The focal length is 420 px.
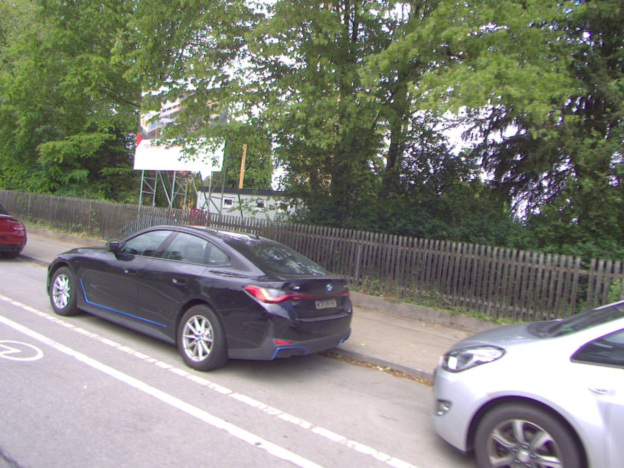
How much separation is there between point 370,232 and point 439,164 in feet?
6.62

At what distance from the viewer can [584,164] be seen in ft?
21.4

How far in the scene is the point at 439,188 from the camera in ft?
30.0

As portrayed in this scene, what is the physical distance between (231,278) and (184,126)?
6.30 meters

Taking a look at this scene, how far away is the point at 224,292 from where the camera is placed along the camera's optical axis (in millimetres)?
4240

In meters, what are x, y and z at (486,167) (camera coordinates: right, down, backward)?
(4.34, -1.59, -10.09)

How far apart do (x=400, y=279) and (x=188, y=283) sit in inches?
181

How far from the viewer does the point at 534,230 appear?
8.69 m

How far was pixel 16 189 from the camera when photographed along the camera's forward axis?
18.5 metres

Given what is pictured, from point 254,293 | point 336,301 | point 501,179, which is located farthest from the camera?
point 501,179

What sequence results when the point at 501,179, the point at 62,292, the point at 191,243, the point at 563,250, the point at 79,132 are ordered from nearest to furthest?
the point at 191,243 < the point at 62,292 < the point at 563,250 < the point at 501,179 < the point at 79,132

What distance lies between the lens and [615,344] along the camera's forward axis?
243 centimetres

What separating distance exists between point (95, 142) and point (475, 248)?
15.1m

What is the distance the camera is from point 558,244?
7.22 metres

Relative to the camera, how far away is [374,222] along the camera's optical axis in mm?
9110

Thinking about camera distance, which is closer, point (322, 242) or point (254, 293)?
point (254, 293)

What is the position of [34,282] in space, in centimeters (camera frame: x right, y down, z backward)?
(-527, 90, -842)

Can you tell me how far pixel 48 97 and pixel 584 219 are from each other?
20896mm

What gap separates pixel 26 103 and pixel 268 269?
56.4ft

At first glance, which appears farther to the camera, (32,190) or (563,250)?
(32,190)

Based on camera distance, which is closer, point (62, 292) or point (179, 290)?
point (179, 290)

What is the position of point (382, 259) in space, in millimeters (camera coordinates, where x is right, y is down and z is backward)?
(1517, 533, -8835)

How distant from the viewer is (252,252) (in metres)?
4.65
